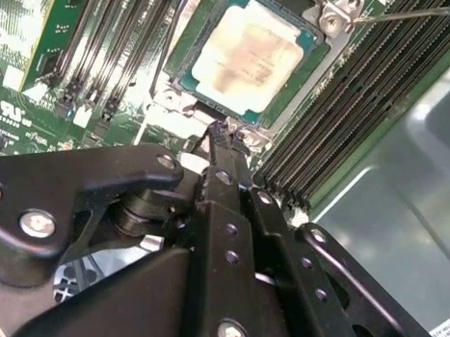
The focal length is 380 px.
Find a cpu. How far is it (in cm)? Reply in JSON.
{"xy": [249, 46], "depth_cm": 17.8}
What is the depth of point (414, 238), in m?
0.17
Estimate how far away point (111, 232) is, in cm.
10.6
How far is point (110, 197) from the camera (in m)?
0.10
